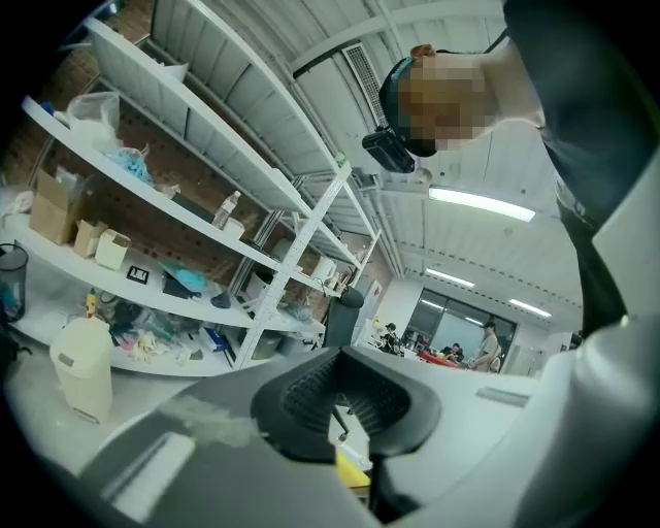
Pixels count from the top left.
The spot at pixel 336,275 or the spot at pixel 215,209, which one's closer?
The spot at pixel 215,209 and the spot at pixel 336,275 differ in depth, and the closer of them is the spot at pixel 215,209.

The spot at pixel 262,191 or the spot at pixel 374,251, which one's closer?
The spot at pixel 374,251 and the spot at pixel 262,191 differ in depth, and the closer of them is the spot at pixel 262,191.

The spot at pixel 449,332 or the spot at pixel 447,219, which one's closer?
The spot at pixel 447,219 and the spot at pixel 449,332 differ in depth, and the closer of them is the spot at pixel 447,219.

